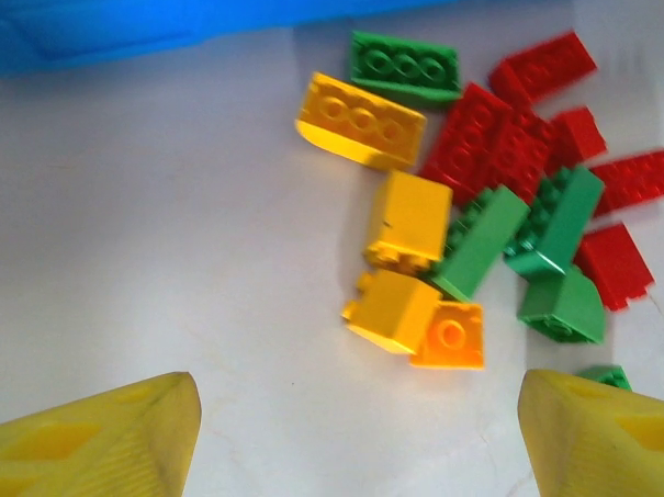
(1) Which side of the red lego at (608, 258), left or right from the camera's view, can a gripper come in from sideways with no risk of bumping the green lego at (486, 225)?
Solution: right
(2) Turn the picture a quarter turn counterclockwise: would the green lego at (486, 225) be below or above the red lego at (608, 258)?
Solution: below
